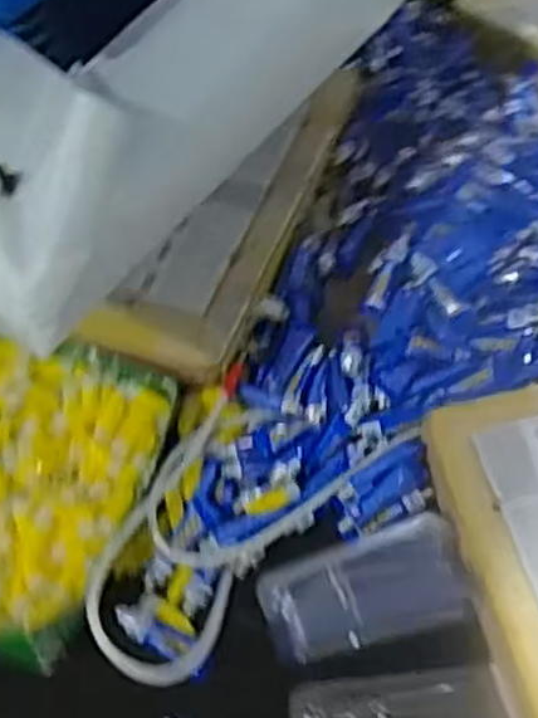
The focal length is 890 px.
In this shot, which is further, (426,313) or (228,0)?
(426,313)

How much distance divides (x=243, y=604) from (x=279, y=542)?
41 millimetres

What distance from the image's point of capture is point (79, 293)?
0.419 m

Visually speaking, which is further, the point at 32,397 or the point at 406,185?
the point at 406,185

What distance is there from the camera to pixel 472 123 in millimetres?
705

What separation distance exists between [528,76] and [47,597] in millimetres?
537

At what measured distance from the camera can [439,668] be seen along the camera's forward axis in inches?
18.07

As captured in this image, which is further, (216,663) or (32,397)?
(32,397)

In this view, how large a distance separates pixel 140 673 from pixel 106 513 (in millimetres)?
97

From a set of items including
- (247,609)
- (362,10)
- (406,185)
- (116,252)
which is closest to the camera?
(116,252)

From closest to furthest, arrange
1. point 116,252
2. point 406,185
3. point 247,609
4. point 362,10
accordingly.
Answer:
point 116,252 → point 247,609 → point 362,10 → point 406,185

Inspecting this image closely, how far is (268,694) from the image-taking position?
45.8 centimetres

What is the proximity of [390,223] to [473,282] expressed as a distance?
0.248 ft

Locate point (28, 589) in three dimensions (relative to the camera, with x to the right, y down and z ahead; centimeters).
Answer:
(-13.1, 12.6, 47.9)

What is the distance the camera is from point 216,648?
47.3 cm

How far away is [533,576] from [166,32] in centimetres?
33.7

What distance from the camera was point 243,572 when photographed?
0.498 metres

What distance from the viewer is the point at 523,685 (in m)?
0.419

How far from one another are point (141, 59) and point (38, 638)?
0.301 metres

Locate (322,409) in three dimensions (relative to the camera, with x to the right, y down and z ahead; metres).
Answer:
(0.032, 0.031, 0.538)

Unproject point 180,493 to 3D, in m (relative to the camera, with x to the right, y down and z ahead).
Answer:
(-0.052, 0.080, 0.522)

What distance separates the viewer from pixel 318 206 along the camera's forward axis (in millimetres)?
670

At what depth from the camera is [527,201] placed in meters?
0.610
